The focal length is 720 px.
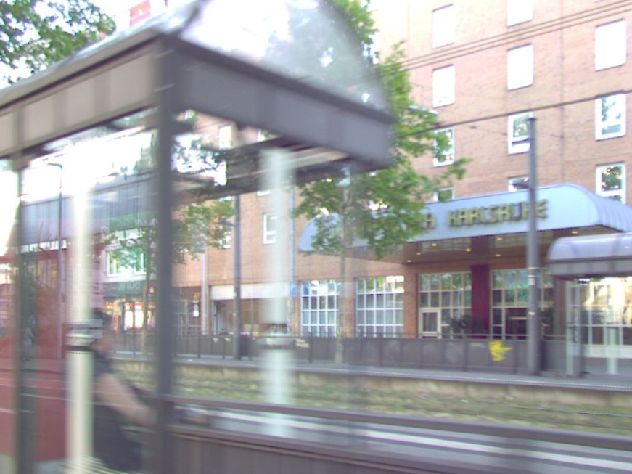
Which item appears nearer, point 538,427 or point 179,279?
point 179,279

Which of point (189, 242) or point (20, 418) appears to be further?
point (20, 418)

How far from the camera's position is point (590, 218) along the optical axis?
71.1 ft

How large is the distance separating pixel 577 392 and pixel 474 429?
3.96 metres

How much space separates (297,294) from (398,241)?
68.2 feet

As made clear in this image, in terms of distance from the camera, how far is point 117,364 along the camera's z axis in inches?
150

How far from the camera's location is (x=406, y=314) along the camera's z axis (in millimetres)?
34631

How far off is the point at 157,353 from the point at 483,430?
8.29 m

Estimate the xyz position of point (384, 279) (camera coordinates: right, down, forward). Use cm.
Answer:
(348, 208, 3606)

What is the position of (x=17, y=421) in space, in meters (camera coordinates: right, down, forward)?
(-3.84, 2.31, 9.23)

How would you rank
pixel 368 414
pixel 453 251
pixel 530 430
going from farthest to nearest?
pixel 453 251 → pixel 368 414 → pixel 530 430

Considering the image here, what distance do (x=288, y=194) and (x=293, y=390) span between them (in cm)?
1344

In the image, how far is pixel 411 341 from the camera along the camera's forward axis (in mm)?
34345

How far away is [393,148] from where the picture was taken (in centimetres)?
461

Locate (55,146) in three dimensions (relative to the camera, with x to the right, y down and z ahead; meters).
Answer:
(-1.57, -0.52, 4.47)

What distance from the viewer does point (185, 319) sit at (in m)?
3.36

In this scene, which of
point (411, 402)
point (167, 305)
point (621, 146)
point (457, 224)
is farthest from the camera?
point (621, 146)

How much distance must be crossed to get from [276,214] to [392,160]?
1.11 metres

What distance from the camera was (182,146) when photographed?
3440 millimetres

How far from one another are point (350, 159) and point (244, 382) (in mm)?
15258

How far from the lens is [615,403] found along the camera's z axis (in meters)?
12.9

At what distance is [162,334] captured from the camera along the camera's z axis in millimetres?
3218

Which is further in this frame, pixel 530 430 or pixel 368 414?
pixel 368 414
